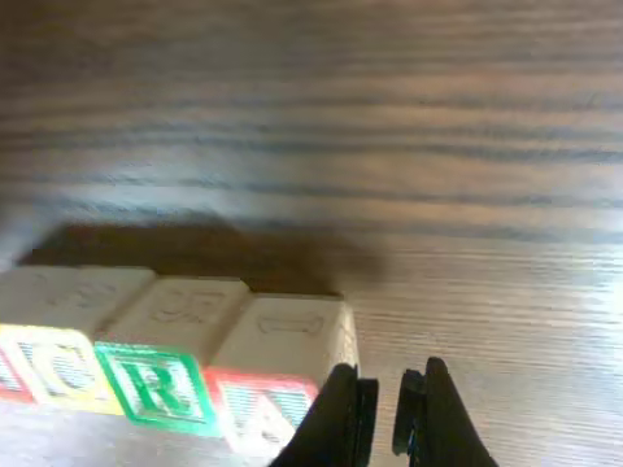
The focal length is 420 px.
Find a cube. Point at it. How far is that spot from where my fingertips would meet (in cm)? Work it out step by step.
Where the fingertips would meet: at (360, 386), depth ≈ 9.5 cm
Cube: at (155, 349), depth ≈ 10.4 cm
Forward = object depth - fingertip depth = 10.4 - 9.5 = 0.9 cm
Right of the fingertips ≈ -5.1 cm
Down from the fingertips ≈ -0.6 cm
Total distance = √(forward² + right² + down²) = √(0.9² + (-5.1)² + (-0.6)²) = 5.2 cm
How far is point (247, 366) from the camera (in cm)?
10.3
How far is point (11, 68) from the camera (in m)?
0.108
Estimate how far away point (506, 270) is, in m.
0.106
